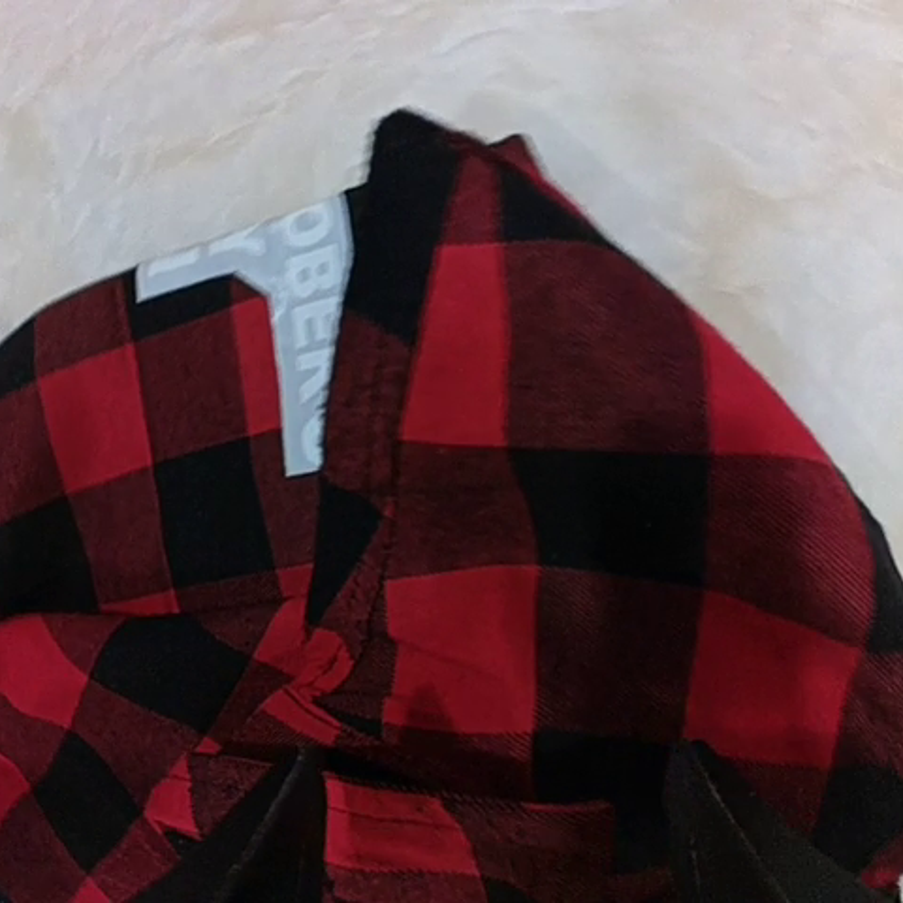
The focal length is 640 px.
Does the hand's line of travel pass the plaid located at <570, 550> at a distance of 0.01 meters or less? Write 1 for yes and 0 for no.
0
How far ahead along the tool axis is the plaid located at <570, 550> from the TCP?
0.05 meters
